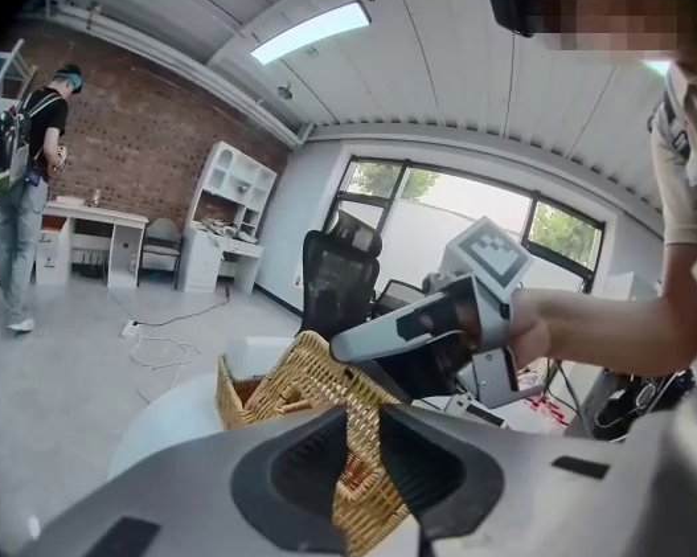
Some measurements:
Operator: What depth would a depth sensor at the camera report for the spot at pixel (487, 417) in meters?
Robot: 1.53 metres.
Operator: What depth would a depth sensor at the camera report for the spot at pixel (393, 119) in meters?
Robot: 2.32 metres.
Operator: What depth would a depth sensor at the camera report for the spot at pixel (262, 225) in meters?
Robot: 3.48 metres.
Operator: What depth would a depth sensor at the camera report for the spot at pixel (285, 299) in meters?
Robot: 3.09 metres.
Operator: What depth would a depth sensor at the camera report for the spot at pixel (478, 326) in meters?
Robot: 0.13 metres.
